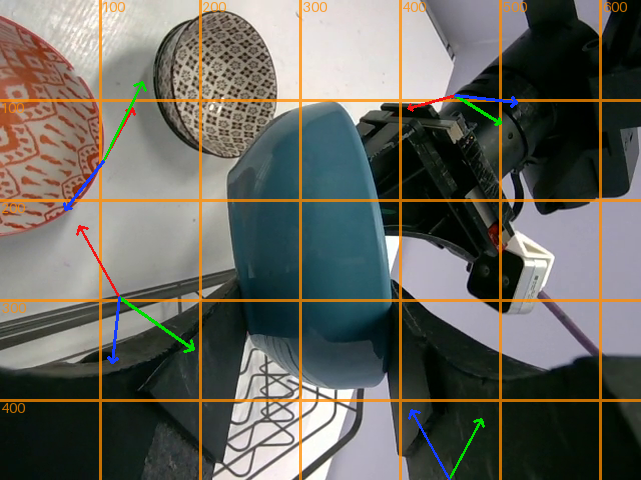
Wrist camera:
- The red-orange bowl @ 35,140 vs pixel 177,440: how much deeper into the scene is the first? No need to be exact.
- by 168 mm
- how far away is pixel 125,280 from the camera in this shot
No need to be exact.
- I'd say 364 mm.
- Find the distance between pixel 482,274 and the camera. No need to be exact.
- Roughly 277 mm from the viewpoint.
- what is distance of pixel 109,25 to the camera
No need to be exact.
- 323 mm or so.
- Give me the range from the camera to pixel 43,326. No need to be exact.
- It's 318 mm away.
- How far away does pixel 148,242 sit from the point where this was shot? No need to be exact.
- Depth: 375 mm.
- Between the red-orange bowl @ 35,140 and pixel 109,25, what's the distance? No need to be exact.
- 135 mm
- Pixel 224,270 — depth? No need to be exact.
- Close to 446 mm.
